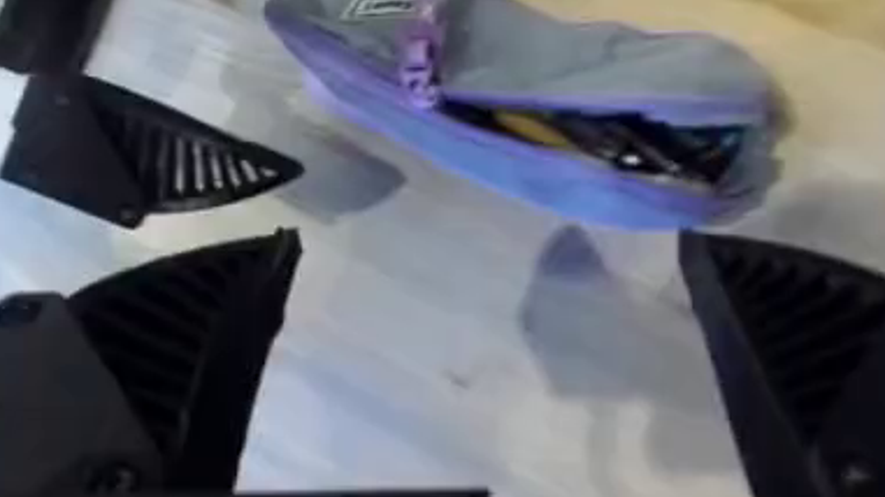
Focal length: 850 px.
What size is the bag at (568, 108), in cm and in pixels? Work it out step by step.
True size ≈ 21.2 cm
Edge pixels: (282, 40), (772, 158)
Apparent size = √((772 - 282)² + (158 - 40)²) = 504 px
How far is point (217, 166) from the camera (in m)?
0.30
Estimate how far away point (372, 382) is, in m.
0.42
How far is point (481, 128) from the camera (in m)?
0.31
